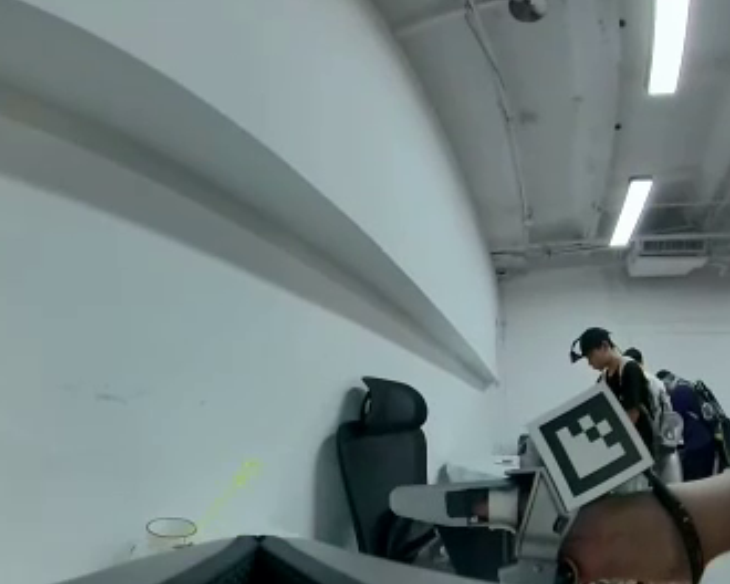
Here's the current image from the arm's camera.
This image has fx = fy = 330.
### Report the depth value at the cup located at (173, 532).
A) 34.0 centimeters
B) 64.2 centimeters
A

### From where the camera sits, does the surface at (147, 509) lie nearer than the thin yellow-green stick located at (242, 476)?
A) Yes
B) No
A

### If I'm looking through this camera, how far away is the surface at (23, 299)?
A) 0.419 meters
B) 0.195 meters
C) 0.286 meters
C

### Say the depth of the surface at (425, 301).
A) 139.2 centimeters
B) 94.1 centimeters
A

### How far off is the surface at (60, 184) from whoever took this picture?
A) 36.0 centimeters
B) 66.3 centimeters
A

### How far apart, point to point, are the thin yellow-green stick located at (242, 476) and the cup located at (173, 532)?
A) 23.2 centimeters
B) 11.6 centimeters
A

